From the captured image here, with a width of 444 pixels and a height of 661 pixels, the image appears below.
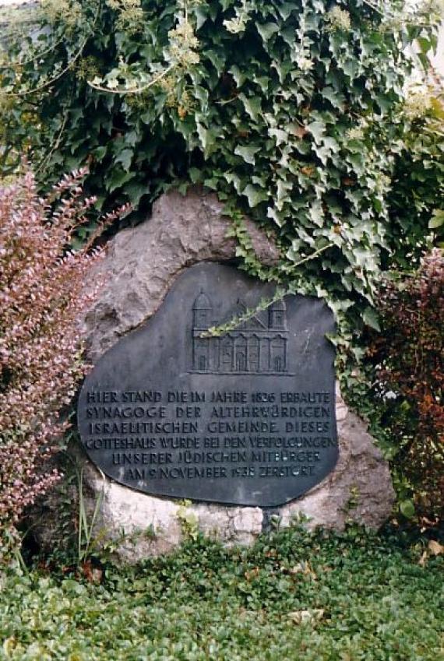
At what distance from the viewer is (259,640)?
143 inches

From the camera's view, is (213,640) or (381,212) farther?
(381,212)

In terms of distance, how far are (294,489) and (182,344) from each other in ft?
3.65

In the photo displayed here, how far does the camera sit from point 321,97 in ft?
16.3

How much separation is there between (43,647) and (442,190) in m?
4.13

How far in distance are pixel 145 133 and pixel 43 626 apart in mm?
2767

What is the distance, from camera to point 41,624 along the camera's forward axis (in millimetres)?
3441

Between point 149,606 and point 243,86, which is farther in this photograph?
point 243,86

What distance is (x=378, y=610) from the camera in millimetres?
3928

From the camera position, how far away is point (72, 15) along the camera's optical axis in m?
5.02

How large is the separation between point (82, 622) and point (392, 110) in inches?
148

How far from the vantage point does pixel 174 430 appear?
4.56 meters

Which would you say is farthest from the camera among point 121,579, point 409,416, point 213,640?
point 409,416

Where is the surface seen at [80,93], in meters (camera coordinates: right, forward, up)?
(-0.91, 5.11, 1.53)

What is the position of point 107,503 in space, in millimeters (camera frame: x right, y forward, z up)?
(-627, 4336, -944)

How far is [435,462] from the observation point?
4.98m

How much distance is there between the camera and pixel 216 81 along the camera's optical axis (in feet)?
15.2

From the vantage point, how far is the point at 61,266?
3902 millimetres

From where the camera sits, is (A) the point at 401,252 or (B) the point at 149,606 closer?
(B) the point at 149,606

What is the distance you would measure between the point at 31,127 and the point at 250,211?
186cm

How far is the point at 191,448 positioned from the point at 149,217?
4.61 feet

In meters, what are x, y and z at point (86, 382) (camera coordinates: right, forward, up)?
(-0.75, 4.39, -0.29)

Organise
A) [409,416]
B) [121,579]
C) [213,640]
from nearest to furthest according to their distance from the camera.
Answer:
1. [213,640]
2. [121,579]
3. [409,416]
